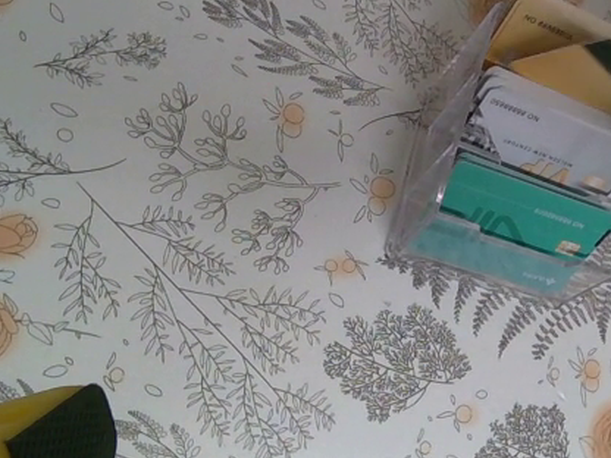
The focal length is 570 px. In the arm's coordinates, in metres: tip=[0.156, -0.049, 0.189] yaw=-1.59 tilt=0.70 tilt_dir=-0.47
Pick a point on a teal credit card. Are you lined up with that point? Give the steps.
Teal credit card: at (517, 207)
Going straight down, the gripper lands at: (251, 339)
Offset right in the image: about 0.114 m
Offset up in the image: about 0.059 m
Image right, in the arm's axes = (cos(yaw), sin(yaw)) = (cos(-1.59), sin(-1.59)) = (-0.019, -1.000)
Image up, in the arm's axes = (-sin(yaw), cos(yaw)) = (1.000, -0.019)
Move = offset right * image right + offset up * image up = 0.114 * (-0.019, -1.000) + 0.059 * (1.000, -0.019) = (0.057, -0.115) m
Target = tip + move = (0.156, -0.049) + (0.057, -0.115) = (0.213, -0.164) m
Length of the move = sqrt(0.057^2 + (-0.115)^2) = 0.128 m
Lined up (within 0.02 m)? 0.128 >= 0.02, so no
